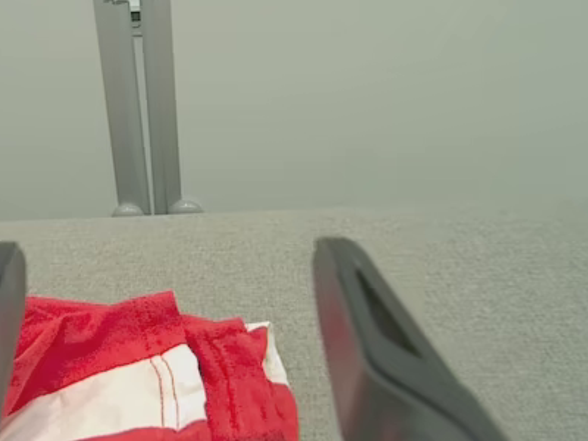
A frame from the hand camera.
Give me the range from the camera to the spot at pixel (x=106, y=422).
Answer: 10.7 inches.
Looking at this photo, what's the depth of the spot at pixel (x=93, y=53)?
Answer: 29.0 inches.
Depth to the spot at pixel (x=133, y=431), please.
Answer: 10.5 inches.
Estimate the camera's range to the spot at pixel (x=146, y=307).
Answer: 12.3 inches.
In this picture, how far from the camera is the spot at pixel (x=177, y=85)?
Answer: 30.1 inches.
How far from the camera would you say the spot at pixel (x=510, y=37) is?
Answer: 30.8 inches.
What's the depth of the spot at pixel (x=507, y=27) in this frame?
Answer: 30.6 inches.
Next, the distance between the spot at pixel (x=106, y=422) and the spot at pixel (x=177, y=85).
Answer: 21.4 inches.
